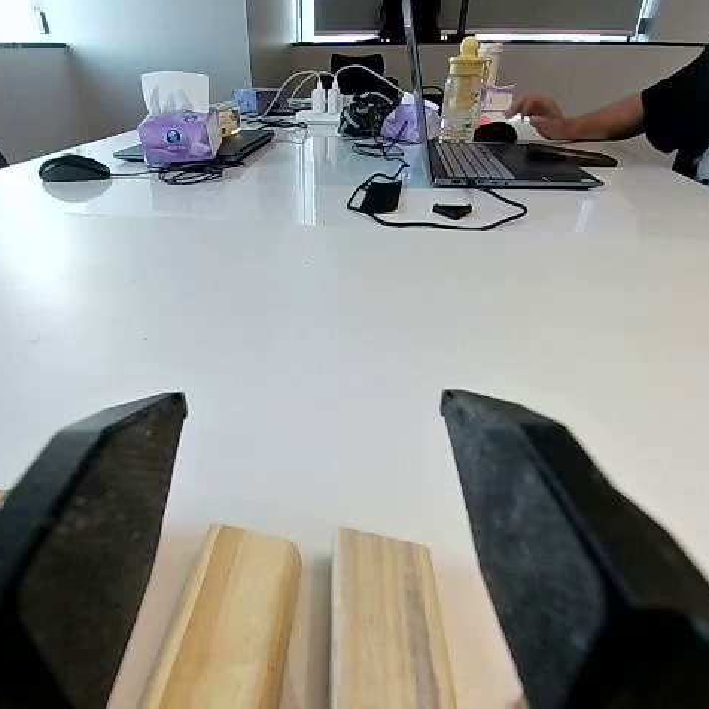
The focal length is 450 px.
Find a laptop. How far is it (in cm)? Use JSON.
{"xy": [455, 164], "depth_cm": 69.1}
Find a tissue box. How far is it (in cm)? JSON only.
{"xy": [183, 136], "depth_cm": 72.8}
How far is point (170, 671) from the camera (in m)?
0.122
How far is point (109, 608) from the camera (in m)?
0.069
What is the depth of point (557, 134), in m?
0.863
